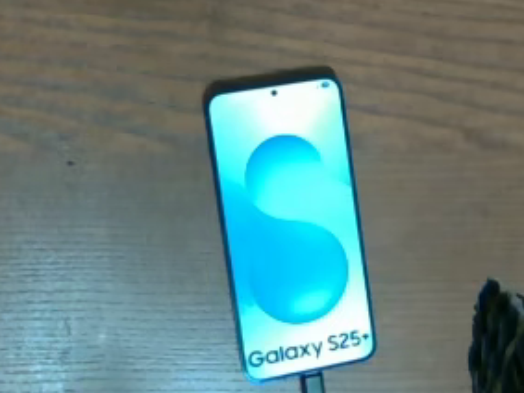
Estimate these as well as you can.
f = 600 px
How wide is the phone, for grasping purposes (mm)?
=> approximately 74 mm
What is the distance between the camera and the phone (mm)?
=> approximately 319 mm
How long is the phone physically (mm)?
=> approximately 159 mm
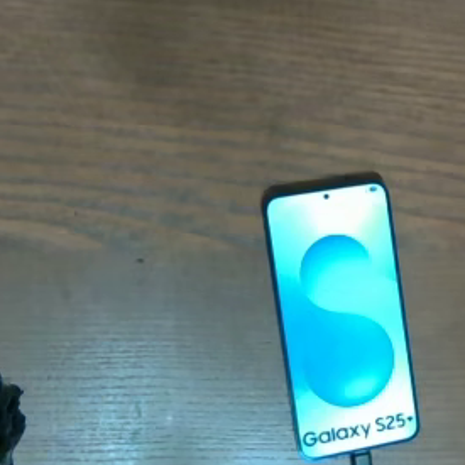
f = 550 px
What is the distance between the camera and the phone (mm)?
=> approximately 319 mm
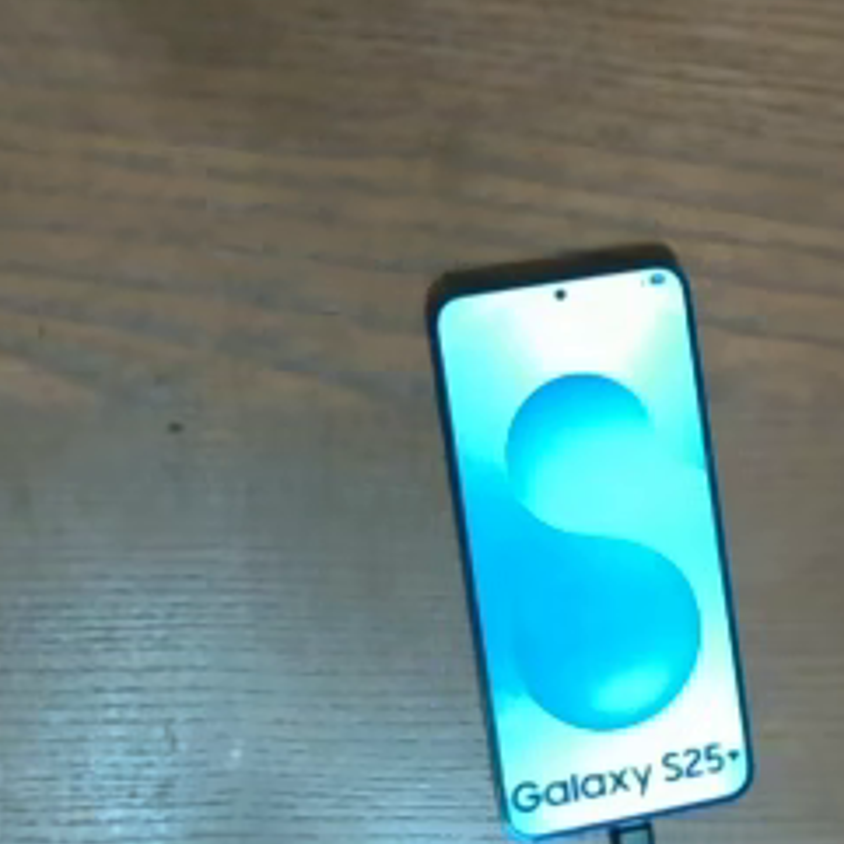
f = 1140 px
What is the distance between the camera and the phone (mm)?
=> approximately 319 mm
